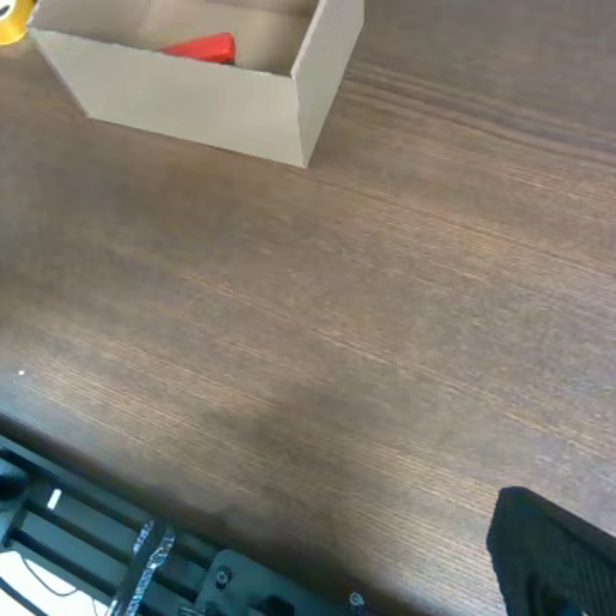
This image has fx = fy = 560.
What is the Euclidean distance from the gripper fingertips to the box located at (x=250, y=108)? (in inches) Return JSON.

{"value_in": 12.6}

